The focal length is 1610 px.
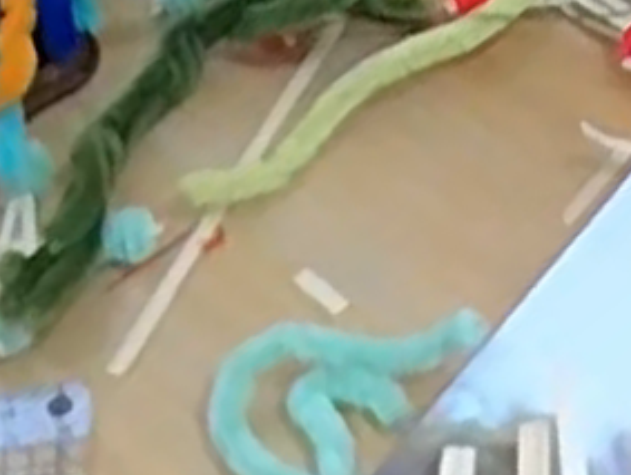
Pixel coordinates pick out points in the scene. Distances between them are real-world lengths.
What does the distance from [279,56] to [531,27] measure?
5.8 centimetres

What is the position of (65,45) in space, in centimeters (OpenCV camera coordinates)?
(-5.5, -4.2, 36.0)

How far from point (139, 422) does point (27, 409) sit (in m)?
0.022

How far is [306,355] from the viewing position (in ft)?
0.982

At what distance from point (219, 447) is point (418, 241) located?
0.218 ft

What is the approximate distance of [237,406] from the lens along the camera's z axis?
0.973ft

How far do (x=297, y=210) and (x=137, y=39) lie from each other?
6.9cm

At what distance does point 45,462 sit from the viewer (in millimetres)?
298

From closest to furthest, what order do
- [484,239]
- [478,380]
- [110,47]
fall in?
1. [478,380]
2. [484,239]
3. [110,47]

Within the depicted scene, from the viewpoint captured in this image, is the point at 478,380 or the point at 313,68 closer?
the point at 478,380

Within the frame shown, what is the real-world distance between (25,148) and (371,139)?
0.073 meters

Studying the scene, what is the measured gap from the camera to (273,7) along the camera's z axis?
359 millimetres

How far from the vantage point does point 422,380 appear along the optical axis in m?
0.295

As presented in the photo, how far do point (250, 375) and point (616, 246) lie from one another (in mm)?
75

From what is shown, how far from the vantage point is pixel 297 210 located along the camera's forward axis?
0.339m

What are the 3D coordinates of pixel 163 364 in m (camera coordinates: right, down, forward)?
(-0.029, 0.024, 0.313)

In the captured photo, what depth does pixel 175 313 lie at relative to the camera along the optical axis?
0.321 metres

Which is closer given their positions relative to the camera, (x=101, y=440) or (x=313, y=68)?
(x=101, y=440)

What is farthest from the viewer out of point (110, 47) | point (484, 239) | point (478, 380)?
point (110, 47)

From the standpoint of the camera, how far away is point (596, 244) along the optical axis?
0.312 m

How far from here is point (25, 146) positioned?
0.346 m

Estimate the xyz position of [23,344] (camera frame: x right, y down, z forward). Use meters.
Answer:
(-0.057, 0.021, 0.317)

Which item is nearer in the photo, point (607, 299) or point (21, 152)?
point (607, 299)
